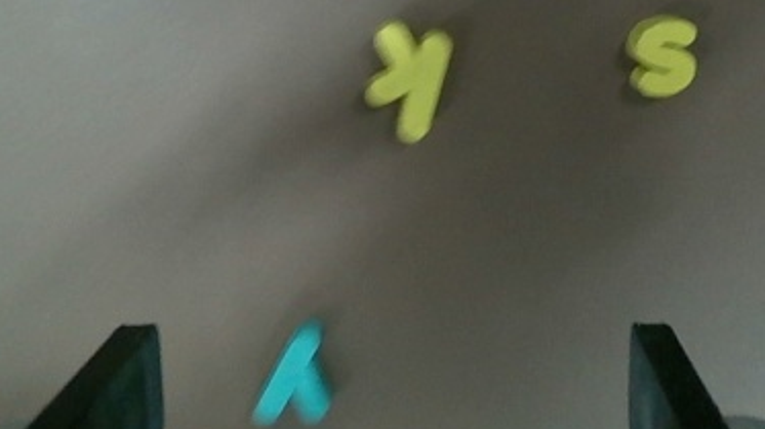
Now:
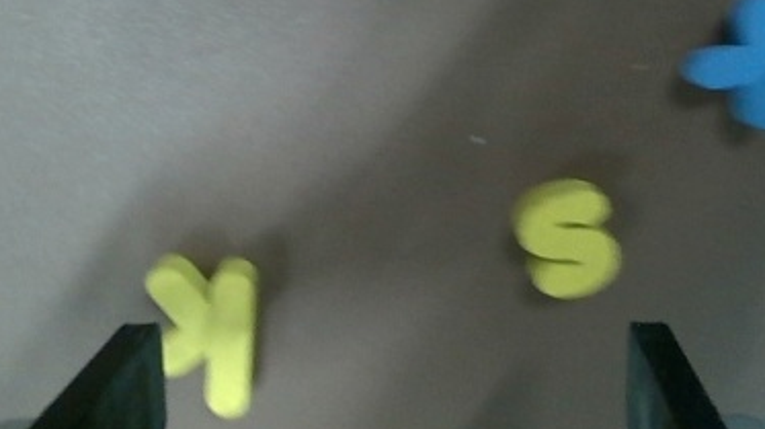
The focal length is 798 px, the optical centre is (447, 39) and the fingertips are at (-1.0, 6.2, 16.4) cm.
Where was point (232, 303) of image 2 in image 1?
[432, 58]
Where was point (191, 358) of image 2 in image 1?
[400, 92]
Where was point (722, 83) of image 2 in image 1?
out of view
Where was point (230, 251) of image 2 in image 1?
[433, 25]
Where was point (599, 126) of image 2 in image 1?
out of view
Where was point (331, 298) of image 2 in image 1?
[493, 70]
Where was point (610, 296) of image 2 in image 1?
[680, 102]
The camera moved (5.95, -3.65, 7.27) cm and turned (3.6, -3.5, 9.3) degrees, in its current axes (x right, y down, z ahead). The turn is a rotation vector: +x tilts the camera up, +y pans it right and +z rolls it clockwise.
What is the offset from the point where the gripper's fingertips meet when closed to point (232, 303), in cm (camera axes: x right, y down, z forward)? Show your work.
Same point in image 1: (432, 58)
Lens distortion: small
With the camera's turn undone = (432, 58) rotated by (-3.6, 3.5, -9.3) degrees = (488, 106)
Shift in x = 488 - 232 = 256 px
Pixels from centre = 488 - 447 = 41 px
Depth = (focal length · move right - pixels from centre · move ahead) / shift = (798 · 5.95 - 41 · 7.27) / 256 = (4748.1 - 298.07) / 256 = 4450.03 / 256 = 17.4 cm
Right of the camera = (x - centre x) · depth / focal length = (232 - 447) · 17.4 / 798 = -4.7 cm
Down from the camera = (y - centre y) · depth / focal length = (303 - 39) · 17.4 / 798 = 5.8 cm
From the fingertips = (right, down, depth) - fingertips = (-4.7, 5.8, 17.4) - (-1.0, 6.2, 16.4) = (-3.7, -0.4, 1.0) cm
Between the fingers? maybe
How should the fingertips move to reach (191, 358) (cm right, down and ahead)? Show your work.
Same point in image 1: (400, 92)
Lens distortion: small
With the camera's turn undone = (400, 92) rotated by (-3.6, 3.5, -9.3) degrees = (462, 145)
Shift in x = 462 - 191 = 271 px
Pixels from centre = 462 - 447 = 15 px
Depth = (focal length · move right - pixels from centre · move ahead) / shift = (798 · 5.95 - 15 · 7.27) / 271 = (4748.1 - 109.05) / 271 = 4639.05 / 271 = 17.1 cm
Right of the camera = (x - centre x) · depth / focal length = (191 - 447) · 17.1 / 798 = -5.5 cm
Down from the camera = (y - centre y) · depth / focal length = (358 - 39) · 17.1 / 798 = 6.8 cm
From the fingertips = (right, down, depth) - fingertips = (-5.5, 6.8, 17.1) - (-1.0, 6.2, 16.4) = (-4.5, 0.6, 0.7) cm
Between the fingers? maybe
